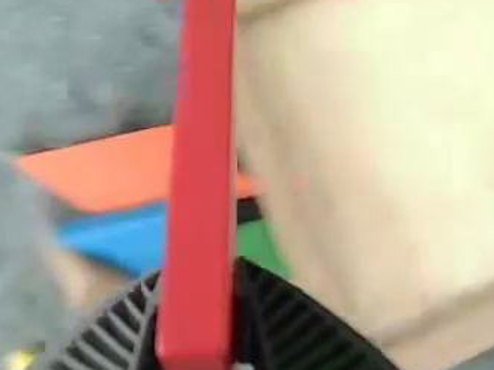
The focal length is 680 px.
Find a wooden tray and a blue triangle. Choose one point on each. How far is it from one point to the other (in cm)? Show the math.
Wooden tray: pixel (469, 128), depth ≈ 20.4 cm
Blue triangle: pixel (126, 239), depth ≈ 19.4 cm
Gap across the image ≈ 10.6 cm
Depth gap = 20.4 - 19.4 = 1.0 cm
Straight-line distance = √(gap across the image² + depth gap²) = √(10.6² + 1.0²) = 10.6 cm
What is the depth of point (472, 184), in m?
0.20
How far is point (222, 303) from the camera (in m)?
0.10
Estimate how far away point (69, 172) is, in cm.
19.8
